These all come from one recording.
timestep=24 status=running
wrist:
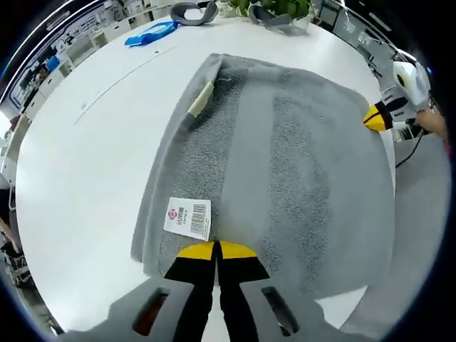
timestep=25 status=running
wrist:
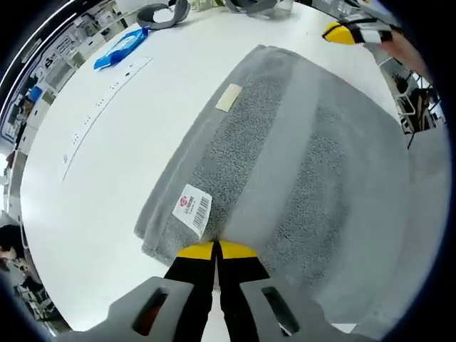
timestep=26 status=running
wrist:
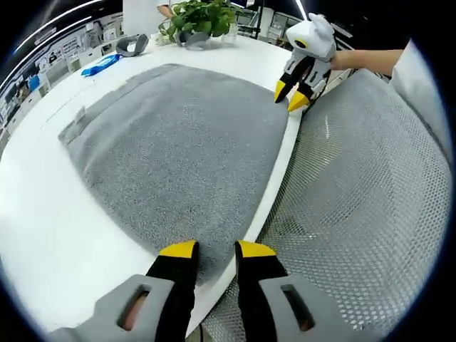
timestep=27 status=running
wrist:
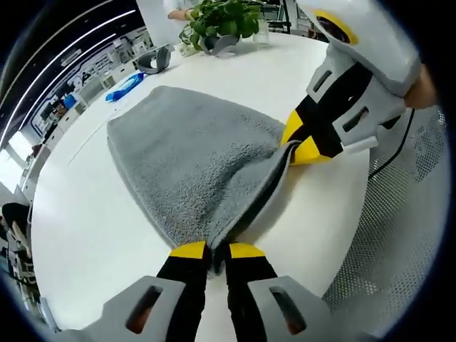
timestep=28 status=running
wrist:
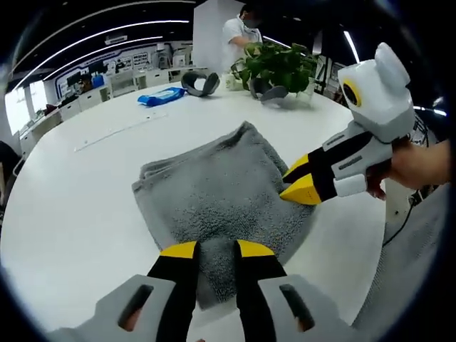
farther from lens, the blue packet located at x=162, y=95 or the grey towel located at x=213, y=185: the blue packet
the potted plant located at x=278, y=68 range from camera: 454 millimetres
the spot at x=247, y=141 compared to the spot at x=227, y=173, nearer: the spot at x=227, y=173
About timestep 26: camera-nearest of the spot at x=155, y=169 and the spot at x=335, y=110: the spot at x=155, y=169
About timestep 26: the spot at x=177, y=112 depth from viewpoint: 207 millimetres
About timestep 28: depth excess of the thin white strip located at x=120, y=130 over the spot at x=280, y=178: 139 millimetres
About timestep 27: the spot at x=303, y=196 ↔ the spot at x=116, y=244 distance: 213 millimetres
